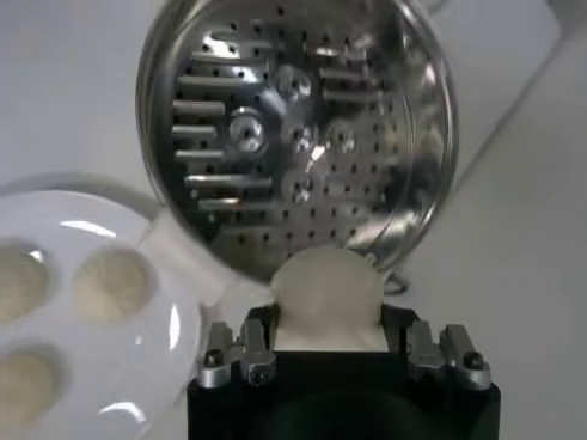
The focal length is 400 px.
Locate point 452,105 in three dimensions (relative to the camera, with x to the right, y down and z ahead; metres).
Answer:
(0.157, -0.112, 0.383)

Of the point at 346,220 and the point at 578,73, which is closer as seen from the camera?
the point at 346,220

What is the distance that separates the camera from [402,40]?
15.80 inches

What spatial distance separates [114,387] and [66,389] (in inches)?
1.98

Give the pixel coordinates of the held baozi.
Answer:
[328, 297]

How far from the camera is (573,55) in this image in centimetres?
74.5

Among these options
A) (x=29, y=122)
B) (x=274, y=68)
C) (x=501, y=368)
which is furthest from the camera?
(x=501, y=368)

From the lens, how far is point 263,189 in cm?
39.9

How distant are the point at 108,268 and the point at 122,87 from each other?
218 mm

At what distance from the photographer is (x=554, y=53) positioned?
74.8 centimetres

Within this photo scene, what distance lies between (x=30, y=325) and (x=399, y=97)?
0.488 metres

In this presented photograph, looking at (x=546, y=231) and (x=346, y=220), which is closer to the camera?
(x=346, y=220)

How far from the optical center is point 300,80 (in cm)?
41.0

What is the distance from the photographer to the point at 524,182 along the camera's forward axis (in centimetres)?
69.8

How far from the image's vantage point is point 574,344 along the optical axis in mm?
730

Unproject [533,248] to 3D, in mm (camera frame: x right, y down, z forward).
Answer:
(441, 51, 703)

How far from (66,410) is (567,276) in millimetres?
837

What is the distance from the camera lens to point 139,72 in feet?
0.996
